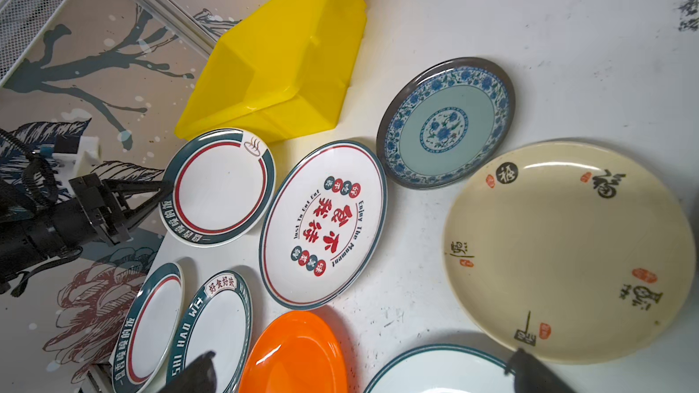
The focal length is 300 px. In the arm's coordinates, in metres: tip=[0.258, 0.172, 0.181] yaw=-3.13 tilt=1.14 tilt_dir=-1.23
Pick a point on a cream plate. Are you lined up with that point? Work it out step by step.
Cream plate: at (569, 243)
Going straight down, the gripper lands at: (495, 383)
Offset right in the image ≈ 0.069 m
Offset up in the image ≈ 0.081 m
Image right, in the arm's axes = (cos(yaw), sin(yaw)) = (cos(-3.13), sin(-3.13)) = (-1.000, -0.012)
Image up, in the arm's axes = (-sin(yaw), cos(yaw)) = (0.012, -1.000)
Move = offset right × image right + offset up × image up = 0.069 × (-1.000, -0.012) + 0.081 × (0.012, -1.000) = (-0.068, -0.082) m
New position = tip + move = (0.258, 0.172) + (-0.068, -0.082) = (0.190, 0.090) m
Distance to move = √((-0.068)² + (-0.082)²) = 0.107 m
Lined up (within 0.02 m)? 0.107 ≥ 0.02, so no
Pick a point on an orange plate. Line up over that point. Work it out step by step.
Orange plate: at (294, 391)
Going straight down, the gripper lands at: (495, 383)
Offset right in the image ≈ -0.202 m
Offset up in the image ≈ -0.001 m
Image right, in the arm's axes = (cos(yaw), sin(yaw)) = (cos(-3.13), sin(-3.13)) = (-1.000, -0.012)
Image up, in the arm's axes = (-sin(yaw), cos(yaw)) = (0.012, -1.000)
Move = offset right × image right + offset up × image up = -0.202 × (-1.000, -0.012) + (-0.001) × (0.012, -1.000) = (0.202, 0.003) m
New position = tip + move = (0.258, 0.172) + (0.202, 0.003) = (0.460, 0.175) m
Distance to move = √(0.202² + 0.003²) = 0.202 m
Lined up before the move (within 0.02 m)? 0.202 ≥ 0.02, so no
